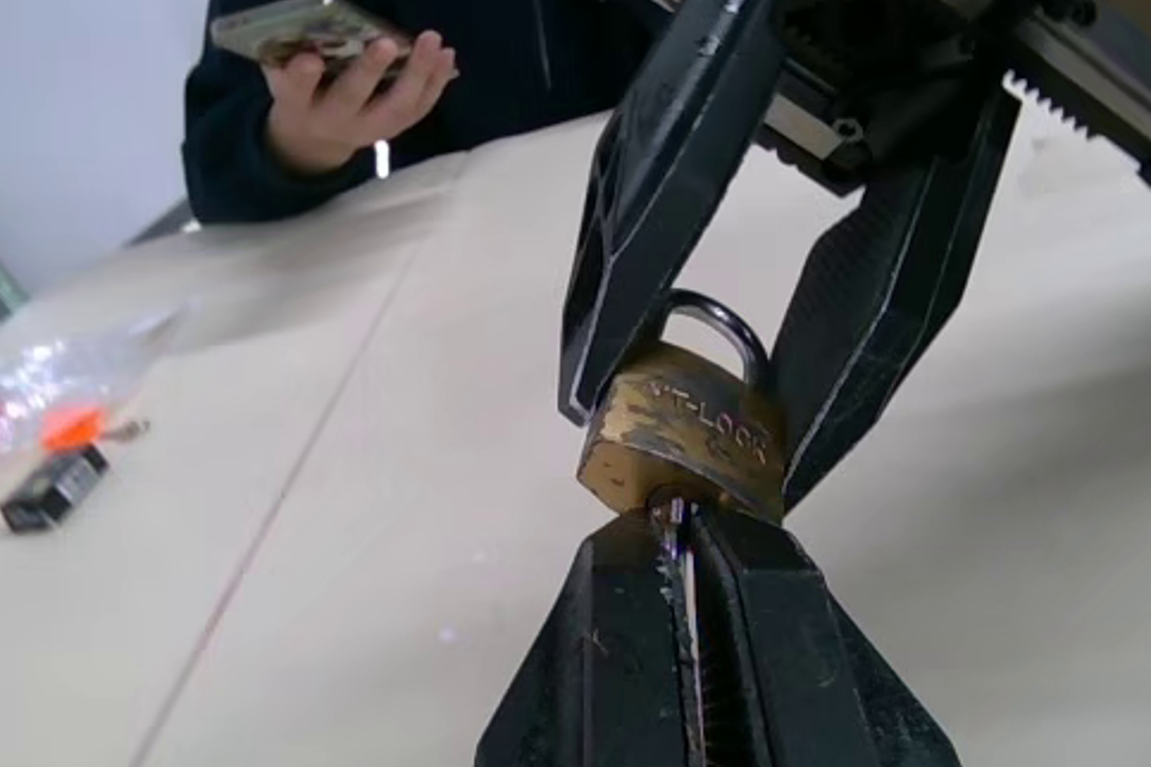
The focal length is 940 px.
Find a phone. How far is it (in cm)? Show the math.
Pixel: (313, 22)
Endpoints: (210, 34), (383, 22)
Size in pixels = √((383 - 210)² + (34 - 22)²) = 173 px
True size ≈ 9.3 cm
Depth = focal length · true size / size in pixels = 940 · 9.3 / 173 = 50.5 cm
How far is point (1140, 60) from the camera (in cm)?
13.8
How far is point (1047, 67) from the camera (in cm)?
13.7
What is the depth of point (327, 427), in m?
0.432
